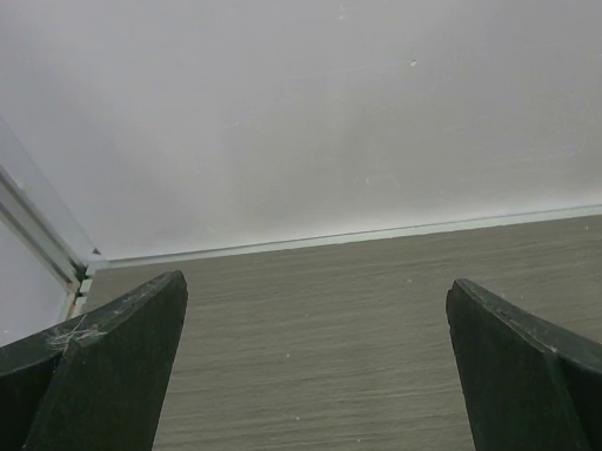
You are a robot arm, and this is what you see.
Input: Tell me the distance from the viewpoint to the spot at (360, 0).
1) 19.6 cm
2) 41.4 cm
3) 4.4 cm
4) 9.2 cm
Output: 2)
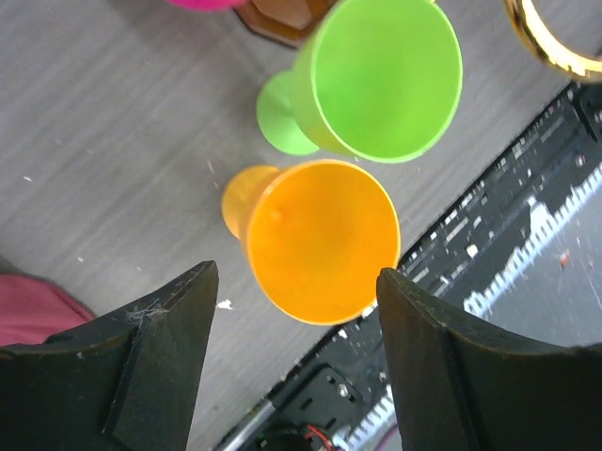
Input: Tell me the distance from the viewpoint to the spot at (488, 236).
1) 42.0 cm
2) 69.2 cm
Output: 1)
